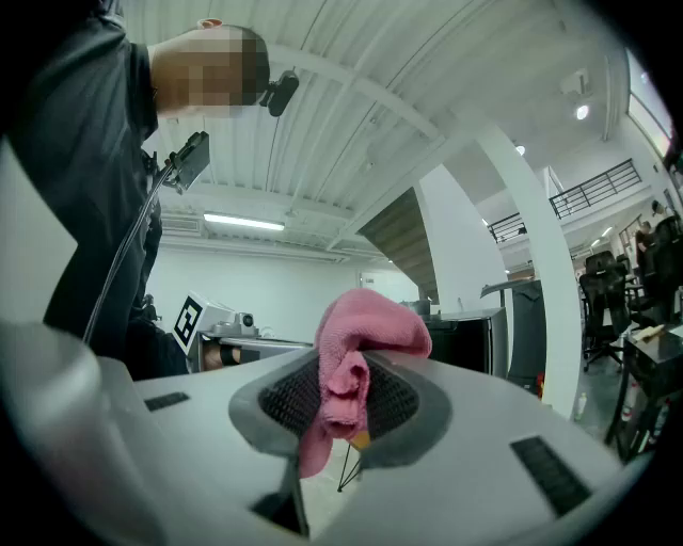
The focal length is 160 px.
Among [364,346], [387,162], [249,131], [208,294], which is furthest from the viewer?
[208,294]

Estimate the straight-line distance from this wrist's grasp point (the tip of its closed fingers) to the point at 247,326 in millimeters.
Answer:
172

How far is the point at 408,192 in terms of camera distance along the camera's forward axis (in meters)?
1.983

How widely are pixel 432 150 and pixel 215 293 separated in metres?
4.053

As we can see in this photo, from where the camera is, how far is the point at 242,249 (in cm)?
290.1

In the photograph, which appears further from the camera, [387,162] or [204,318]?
[387,162]

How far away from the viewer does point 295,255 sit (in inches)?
133.78

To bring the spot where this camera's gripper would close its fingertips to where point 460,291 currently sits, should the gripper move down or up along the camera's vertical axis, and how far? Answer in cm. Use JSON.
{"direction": "down", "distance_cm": 18.5}

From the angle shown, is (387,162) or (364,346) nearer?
(364,346)

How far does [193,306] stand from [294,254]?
3.305 metres

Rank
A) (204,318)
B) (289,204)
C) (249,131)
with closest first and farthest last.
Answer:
(204,318) < (249,131) < (289,204)

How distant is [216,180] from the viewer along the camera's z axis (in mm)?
1683

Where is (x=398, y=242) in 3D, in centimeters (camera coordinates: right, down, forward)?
(109.3, -47.9, 280.9)

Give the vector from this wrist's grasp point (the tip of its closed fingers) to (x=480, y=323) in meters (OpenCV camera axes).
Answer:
(0.316, 0.066, 0.168)

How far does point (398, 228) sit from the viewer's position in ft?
8.495

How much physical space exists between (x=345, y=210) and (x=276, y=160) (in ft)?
4.269

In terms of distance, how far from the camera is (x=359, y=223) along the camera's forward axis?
2.582m

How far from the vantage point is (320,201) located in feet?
7.841

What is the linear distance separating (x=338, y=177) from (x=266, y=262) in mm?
2370

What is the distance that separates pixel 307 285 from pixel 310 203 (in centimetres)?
194.0

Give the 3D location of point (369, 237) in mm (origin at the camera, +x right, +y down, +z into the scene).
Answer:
(604, -609, 3036)

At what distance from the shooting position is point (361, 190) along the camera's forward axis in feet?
7.172

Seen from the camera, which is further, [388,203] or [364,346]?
[388,203]

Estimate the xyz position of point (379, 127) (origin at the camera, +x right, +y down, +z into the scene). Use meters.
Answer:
(0.410, -1.412, 1.281)

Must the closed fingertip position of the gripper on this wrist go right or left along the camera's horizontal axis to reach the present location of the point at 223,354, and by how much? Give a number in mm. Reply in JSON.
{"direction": "left", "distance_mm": 132}

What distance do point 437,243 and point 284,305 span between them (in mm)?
3013

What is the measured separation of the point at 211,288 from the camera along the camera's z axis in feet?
8.986
